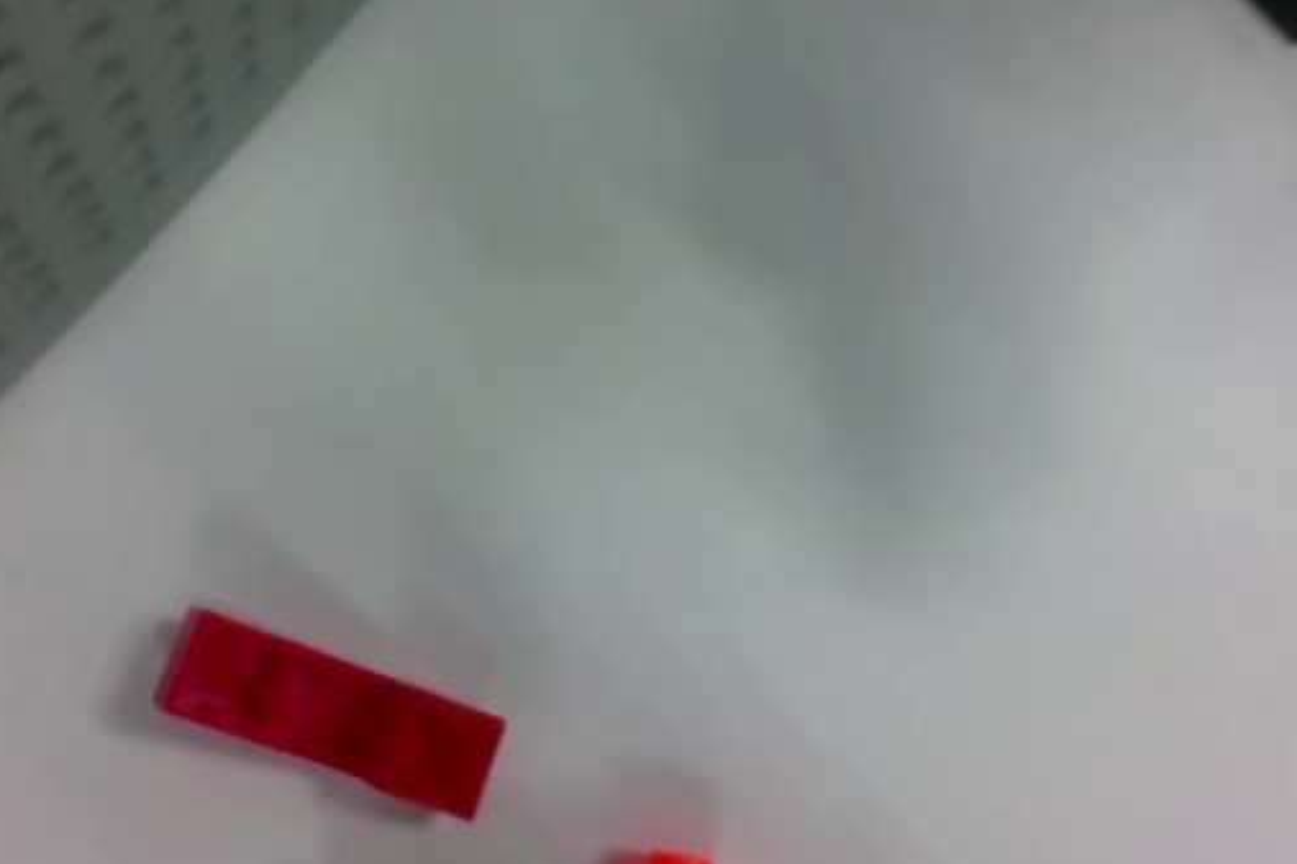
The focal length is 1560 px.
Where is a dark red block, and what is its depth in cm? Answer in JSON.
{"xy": [267, 690], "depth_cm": 22.9}
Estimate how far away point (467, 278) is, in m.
0.249
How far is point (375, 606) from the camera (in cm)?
23.8
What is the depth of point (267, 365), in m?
0.243
